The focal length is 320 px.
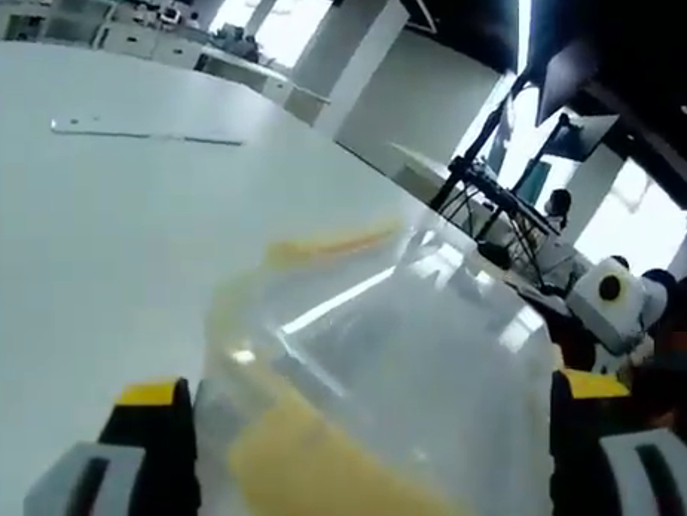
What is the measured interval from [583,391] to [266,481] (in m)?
0.122

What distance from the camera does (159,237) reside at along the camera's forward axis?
0.626ft

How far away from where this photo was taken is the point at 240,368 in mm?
147

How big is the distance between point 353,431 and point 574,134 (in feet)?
5.767

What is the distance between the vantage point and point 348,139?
5.078 meters

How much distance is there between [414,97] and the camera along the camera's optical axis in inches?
177.38

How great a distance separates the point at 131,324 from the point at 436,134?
16.563 feet

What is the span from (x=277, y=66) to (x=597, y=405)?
5.923 meters

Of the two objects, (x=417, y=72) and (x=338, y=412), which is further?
(x=417, y=72)

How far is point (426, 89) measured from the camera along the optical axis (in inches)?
173.42

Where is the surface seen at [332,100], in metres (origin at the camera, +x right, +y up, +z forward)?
(-0.181, 2.150, 3.916)

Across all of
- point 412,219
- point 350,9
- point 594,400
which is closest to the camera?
point 594,400

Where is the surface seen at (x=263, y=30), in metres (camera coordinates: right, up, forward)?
(-1.657, 4.369, 4.790)

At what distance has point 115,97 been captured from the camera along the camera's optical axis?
32.8 centimetres

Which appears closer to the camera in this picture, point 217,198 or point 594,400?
point 594,400

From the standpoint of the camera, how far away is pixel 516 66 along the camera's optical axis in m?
3.414

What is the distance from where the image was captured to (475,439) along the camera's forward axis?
0.561ft

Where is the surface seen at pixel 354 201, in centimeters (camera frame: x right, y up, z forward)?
(1.7, 8.6, 47.2)

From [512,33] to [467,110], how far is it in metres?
1.568

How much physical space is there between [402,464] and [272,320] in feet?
0.371

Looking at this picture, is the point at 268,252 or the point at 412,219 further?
the point at 412,219

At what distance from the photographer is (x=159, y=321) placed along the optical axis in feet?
0.467

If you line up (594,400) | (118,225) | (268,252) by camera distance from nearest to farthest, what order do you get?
1. (594,400)
2. (118,225)
3. (268,252)
